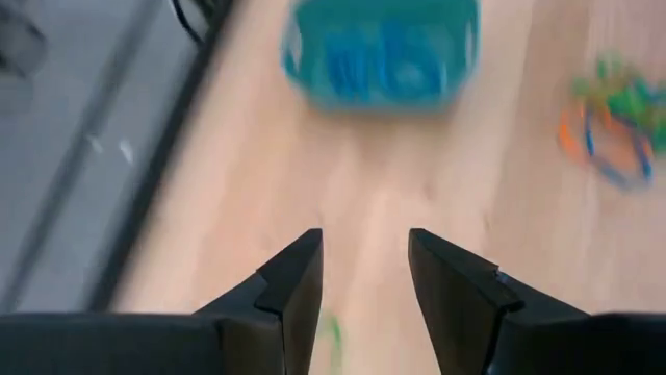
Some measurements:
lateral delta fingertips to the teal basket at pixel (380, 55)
right by 0.030 m
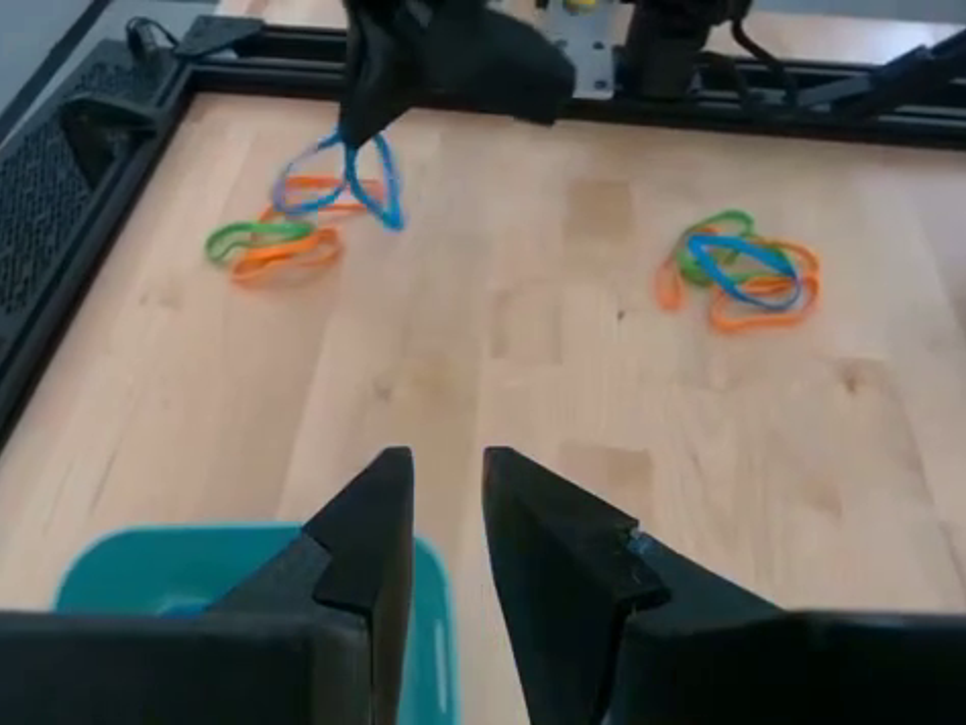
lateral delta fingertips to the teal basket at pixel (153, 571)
left by 0.113 m
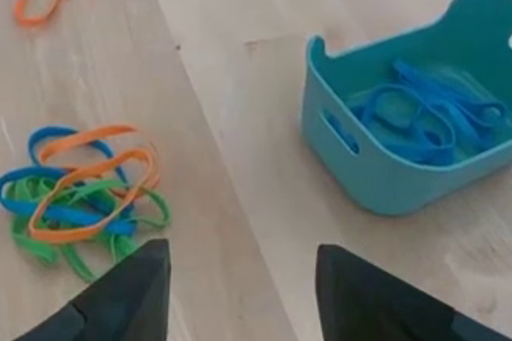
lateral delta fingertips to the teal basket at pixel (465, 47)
right by 0.163 m
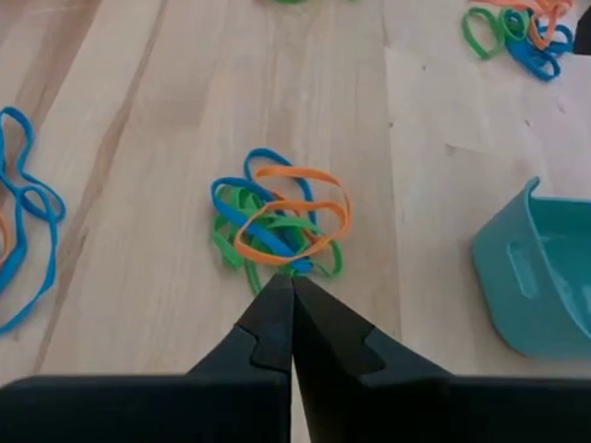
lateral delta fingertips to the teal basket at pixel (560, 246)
right by 0.208 m
